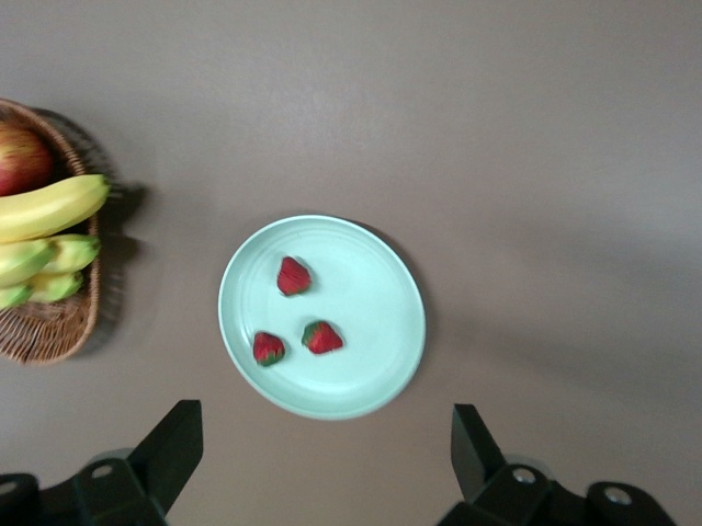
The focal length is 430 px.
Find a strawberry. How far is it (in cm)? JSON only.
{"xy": [320, 339], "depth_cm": 39.8}
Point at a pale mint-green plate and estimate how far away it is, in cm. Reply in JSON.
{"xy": [364, 293], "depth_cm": 40.0}
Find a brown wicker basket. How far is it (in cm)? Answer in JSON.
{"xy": [40, 333], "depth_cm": 48.2}
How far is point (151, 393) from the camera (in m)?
0.488
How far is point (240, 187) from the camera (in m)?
0.408
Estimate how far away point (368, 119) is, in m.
0.368
